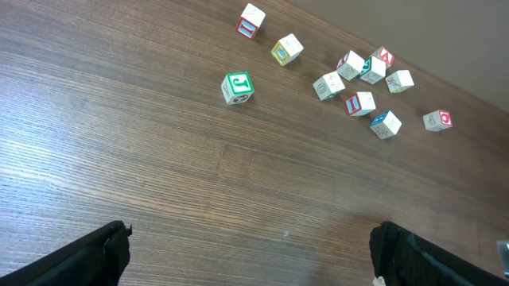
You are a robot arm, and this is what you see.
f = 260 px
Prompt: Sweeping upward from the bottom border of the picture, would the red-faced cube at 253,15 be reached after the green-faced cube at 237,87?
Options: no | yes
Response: yes

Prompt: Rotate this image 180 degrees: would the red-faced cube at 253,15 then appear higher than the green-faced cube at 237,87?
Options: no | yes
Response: no

